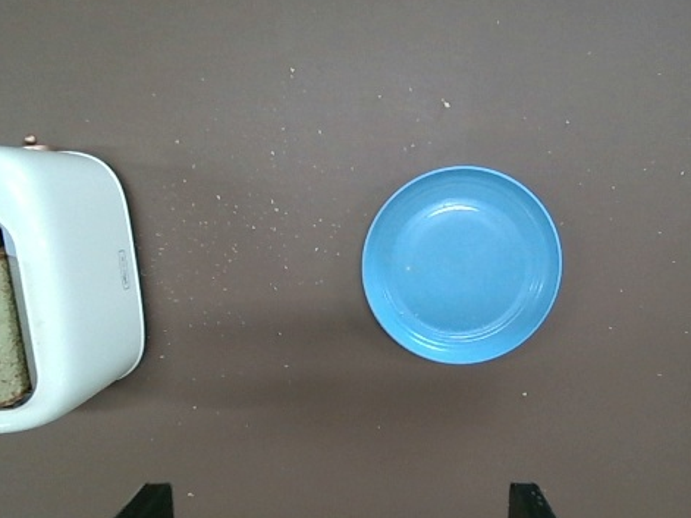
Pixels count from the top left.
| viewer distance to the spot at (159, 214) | 589 millimeters |
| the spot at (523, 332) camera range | 562 millimeters |
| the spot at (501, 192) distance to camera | 554 millimeters |
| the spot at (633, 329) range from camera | 580 millimeters |
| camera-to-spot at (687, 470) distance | 594 millimeters |
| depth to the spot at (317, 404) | 606 millimeters |
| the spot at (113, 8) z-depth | 568 millimeters |
